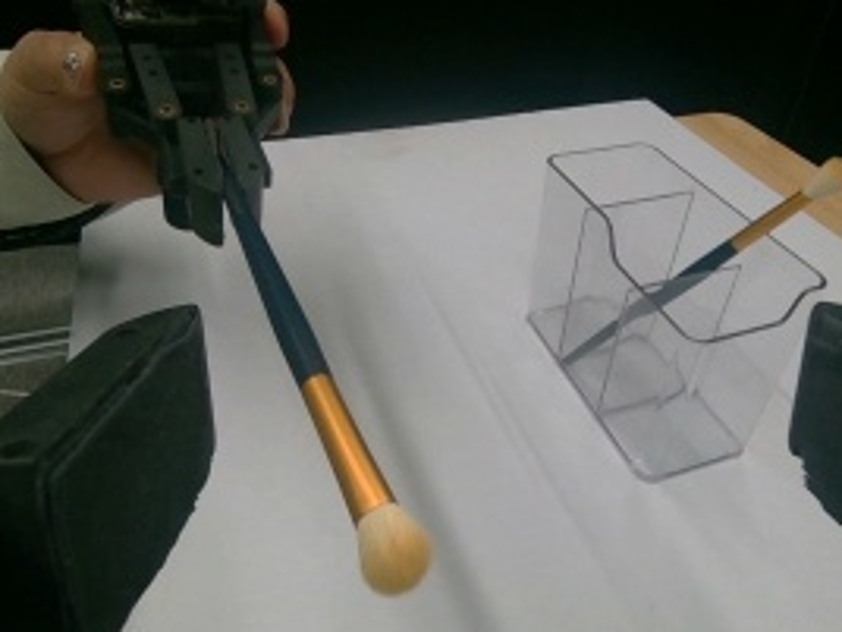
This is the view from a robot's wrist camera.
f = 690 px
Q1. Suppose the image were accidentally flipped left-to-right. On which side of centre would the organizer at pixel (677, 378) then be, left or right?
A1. left

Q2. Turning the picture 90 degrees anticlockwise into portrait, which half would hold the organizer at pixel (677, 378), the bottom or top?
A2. top

